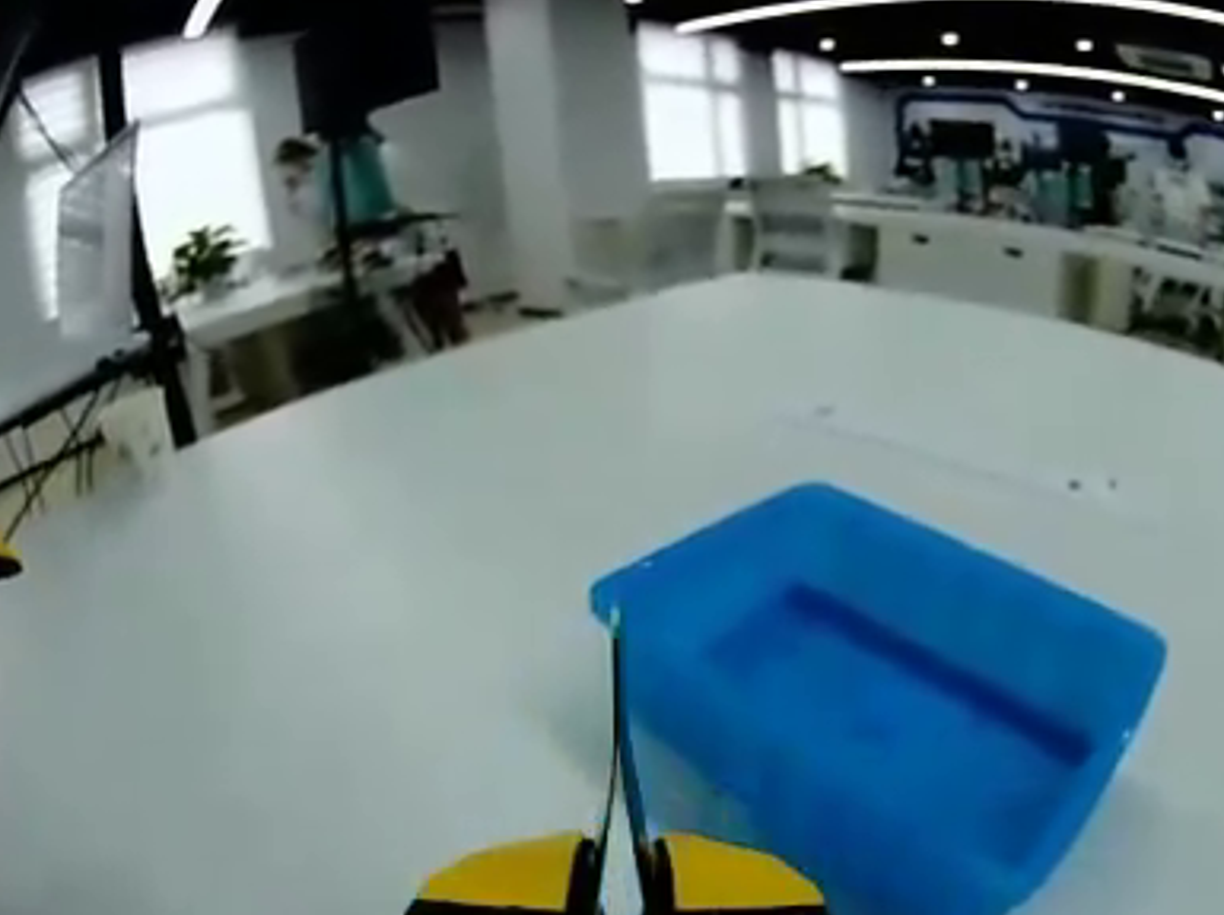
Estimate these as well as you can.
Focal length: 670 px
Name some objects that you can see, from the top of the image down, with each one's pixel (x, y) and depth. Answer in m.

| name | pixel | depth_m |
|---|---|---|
| computer monitor | [971, 141] | 4.043 |
| computer monitor | [1079, 141] | 3.586 |
| computer monitor | [96, 208] | 0.539 |
| office chair | [793, 217] | 2.662 |
| green potted plant | [205, 258] | 2.439 |
| white desk | [262, 303] | 1.780 |

